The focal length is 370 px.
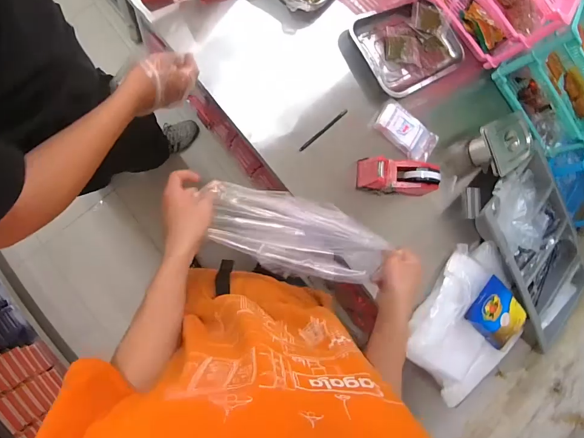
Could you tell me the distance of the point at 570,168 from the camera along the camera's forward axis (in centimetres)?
94.2

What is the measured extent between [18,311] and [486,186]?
1.596 meters

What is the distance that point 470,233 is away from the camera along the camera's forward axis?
2.730ft

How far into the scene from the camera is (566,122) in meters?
0.778

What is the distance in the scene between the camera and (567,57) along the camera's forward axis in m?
0.694

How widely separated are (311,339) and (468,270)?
509 mm

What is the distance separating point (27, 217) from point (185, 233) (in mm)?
204

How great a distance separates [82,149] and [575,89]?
111.5cm

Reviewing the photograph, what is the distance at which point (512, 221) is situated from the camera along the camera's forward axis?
75.1 centimetres

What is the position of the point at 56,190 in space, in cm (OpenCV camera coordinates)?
(-24.9, -2.3, 33.7)

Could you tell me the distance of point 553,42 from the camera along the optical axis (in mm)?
665

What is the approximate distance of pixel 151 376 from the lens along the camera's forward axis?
0.384 m

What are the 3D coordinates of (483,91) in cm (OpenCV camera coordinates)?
(53.0, -31.5, 86.4)

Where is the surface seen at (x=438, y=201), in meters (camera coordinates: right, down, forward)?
(0.343, -0.030, 0.821)

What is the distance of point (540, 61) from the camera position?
68.5 cm

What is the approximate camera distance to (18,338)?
3.453 ft
